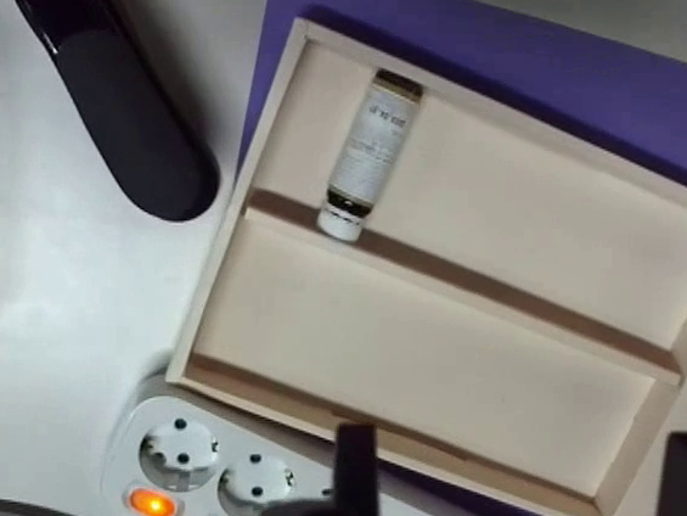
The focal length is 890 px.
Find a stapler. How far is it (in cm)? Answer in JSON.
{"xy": [117, 90], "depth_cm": 36.9}
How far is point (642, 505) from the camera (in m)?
0.50
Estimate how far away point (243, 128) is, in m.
0.43
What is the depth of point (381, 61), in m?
0.40
